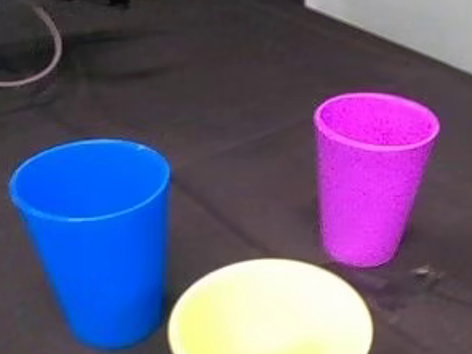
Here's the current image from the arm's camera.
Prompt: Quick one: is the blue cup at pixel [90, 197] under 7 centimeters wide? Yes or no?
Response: Yes.

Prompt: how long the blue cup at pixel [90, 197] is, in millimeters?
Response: 94 millimeters.

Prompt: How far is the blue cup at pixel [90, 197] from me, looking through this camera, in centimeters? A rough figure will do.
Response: 30 centimeters.

